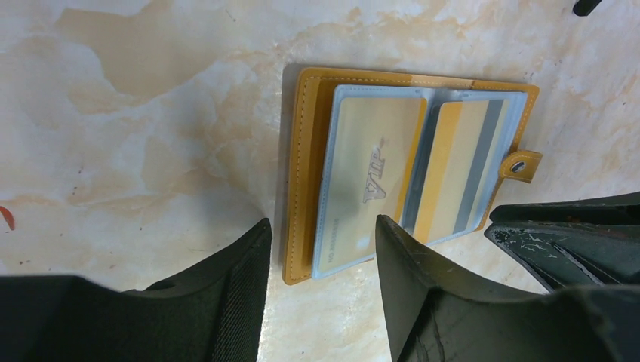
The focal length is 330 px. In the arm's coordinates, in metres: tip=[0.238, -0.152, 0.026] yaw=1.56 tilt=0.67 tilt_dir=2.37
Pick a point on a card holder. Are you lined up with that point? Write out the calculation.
Card holder: at (318, 79)
Spot straight below the gripper: (321, 219)
Offset right in the picture ≈ 0.001 m
Offset up in the picture ≈ 0.063 m
Picture right, in the arm's axes = (cos(yaw), sin(yaw)) = (cos(1.56), sin(1.56)) = (0.011, 1.000)
Picture up, in the arm's axes = (-sin(yaw), cos(yaw)) = (-1.000, 0.011)
Move = offset right × picture right + offset up × picture up = 0.001 × (0.011, 1.000) + 0.063 × (-1.000, 0.011) = (-0.063, 0.002) m
Target = tip + move = (0.238, -0.152) + (-0.063, 0.002) = (0.175, -0.150) m
Distance to move = √((-0.063)² + 0.002²) = 0.063 m
Lined up (within 0.02 m)? 0.063 ≥ 0.02, so no
